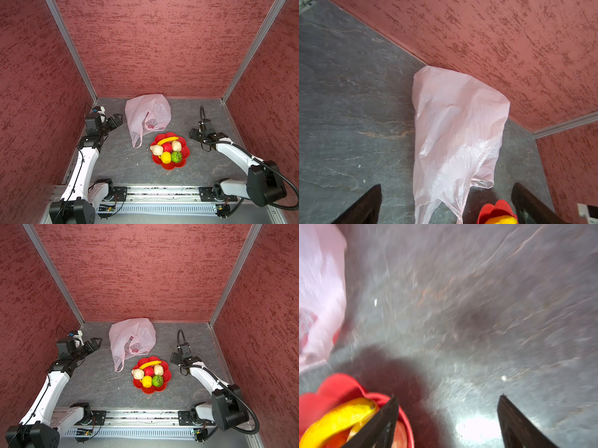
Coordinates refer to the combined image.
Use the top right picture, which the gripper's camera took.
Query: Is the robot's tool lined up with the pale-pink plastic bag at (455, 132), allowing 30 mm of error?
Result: no
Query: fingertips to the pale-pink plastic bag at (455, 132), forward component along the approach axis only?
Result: The pale-pink plastic bag at (455, 132) is 0.172 m ahead.
